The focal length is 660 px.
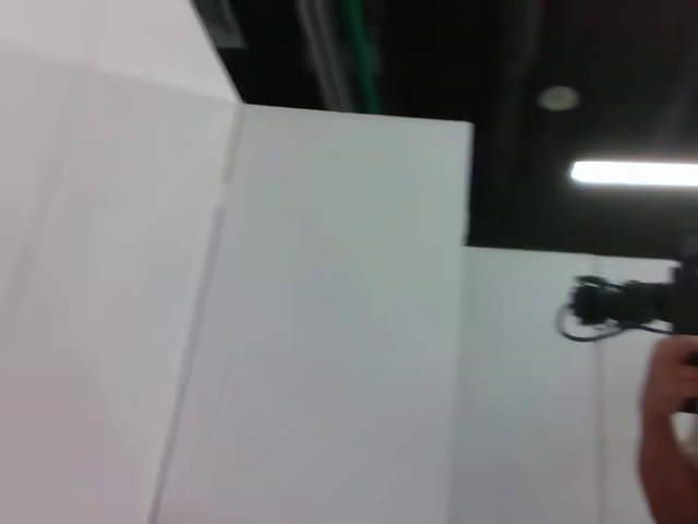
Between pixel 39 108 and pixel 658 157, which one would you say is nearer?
pixel 39 108

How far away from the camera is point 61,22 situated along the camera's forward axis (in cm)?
69.2

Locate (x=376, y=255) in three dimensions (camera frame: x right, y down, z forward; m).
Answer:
(0.054, -0.014, 1.021)

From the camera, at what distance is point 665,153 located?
11.760ft

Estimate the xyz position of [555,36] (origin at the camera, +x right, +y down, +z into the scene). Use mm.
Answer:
(946, -1012, 2969)

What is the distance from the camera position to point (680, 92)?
314.7 centimetres

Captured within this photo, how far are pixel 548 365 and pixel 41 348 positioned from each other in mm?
1113

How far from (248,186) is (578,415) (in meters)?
0.852

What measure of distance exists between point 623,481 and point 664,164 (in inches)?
113.00

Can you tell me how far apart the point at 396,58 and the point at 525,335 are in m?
2.020

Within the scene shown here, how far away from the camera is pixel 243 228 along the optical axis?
1064mm

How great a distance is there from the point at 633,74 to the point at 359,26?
1.320 meters

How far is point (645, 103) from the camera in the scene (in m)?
3.271

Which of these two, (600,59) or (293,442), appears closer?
(293,442)

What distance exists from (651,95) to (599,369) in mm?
2245

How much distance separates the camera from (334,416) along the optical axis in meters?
0.920

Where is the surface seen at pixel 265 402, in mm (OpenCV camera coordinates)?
(-107, 194, 938)

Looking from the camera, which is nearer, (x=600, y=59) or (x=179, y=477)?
(x=179, y=477)

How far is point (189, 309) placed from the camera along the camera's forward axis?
38.95 inches

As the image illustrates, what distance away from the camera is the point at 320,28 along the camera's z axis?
2.741 meters

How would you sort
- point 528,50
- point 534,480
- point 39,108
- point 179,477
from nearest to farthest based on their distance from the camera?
point 39,108
point 179,477
point 534,480
point 528,50

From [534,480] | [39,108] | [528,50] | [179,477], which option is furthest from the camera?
[528,50]

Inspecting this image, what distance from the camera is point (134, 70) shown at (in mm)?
836
